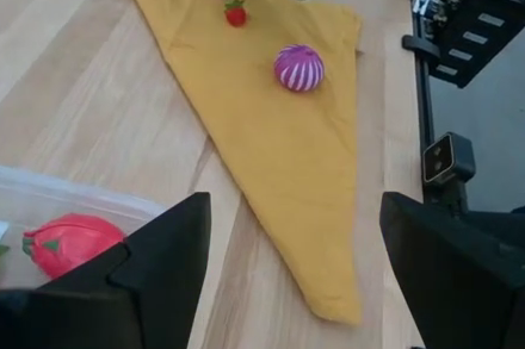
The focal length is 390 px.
(1) If an object at the centre and the pink-red fruit at pixel (72, 242) were listed from right to left, would the pink-red fruit at pixel (72, 242) be listed after or before the centre object?
A: before B: after
Solution: B
(2) Does moving the pink-red fruit at pixel (72, 242) to the image centre require decreasing its x-coordinate?
A: no B: yes
Solution: A
